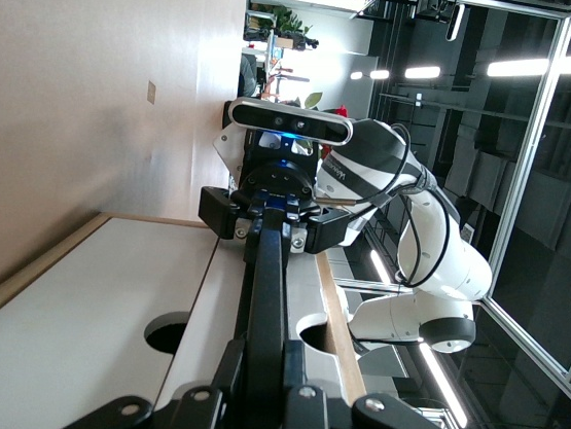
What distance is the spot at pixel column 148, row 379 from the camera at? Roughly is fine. Its depth is about 7 inches.
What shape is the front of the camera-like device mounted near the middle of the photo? A long bar with rounded ends
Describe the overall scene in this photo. A white and grey robot arm with black cables stands near a black gripper mechanism and a mounted camera-like device. Pale panels with wooden edges and dark openings are in the lower part of the view, with a plain, light brownish surface at the upper left. Behind the arm is a dark indoor space with metal framing and bright strip lights, and some plants are visible near the top.
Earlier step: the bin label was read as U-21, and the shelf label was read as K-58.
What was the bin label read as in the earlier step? U-21
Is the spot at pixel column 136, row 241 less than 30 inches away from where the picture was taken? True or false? true
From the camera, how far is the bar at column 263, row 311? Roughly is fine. Close to 7 inches.
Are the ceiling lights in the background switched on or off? On
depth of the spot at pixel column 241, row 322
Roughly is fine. Close to 8 inches.
